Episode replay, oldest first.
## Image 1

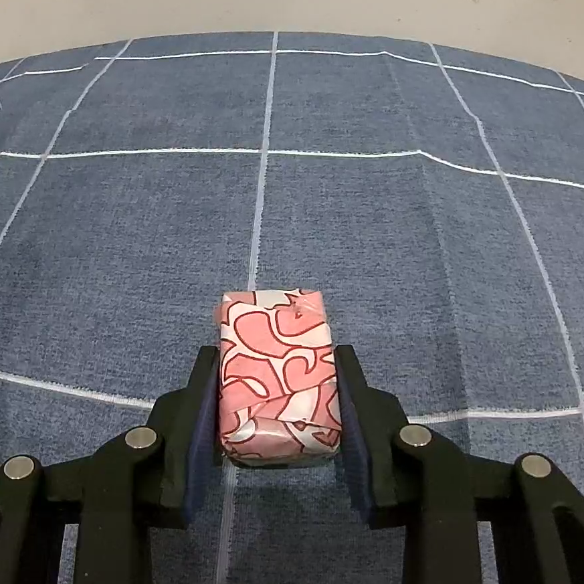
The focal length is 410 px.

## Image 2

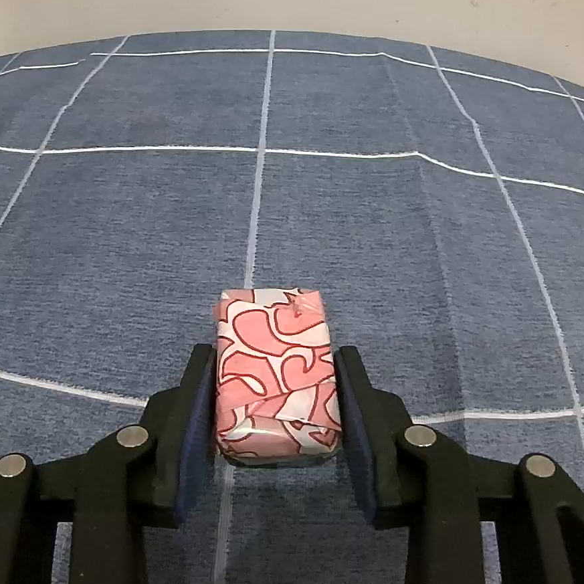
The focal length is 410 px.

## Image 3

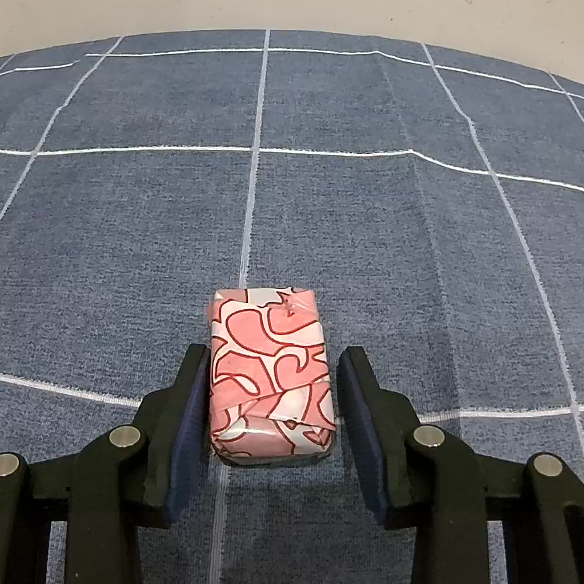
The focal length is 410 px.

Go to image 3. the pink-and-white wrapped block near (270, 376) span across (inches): 1.2
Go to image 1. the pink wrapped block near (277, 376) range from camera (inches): 4.0
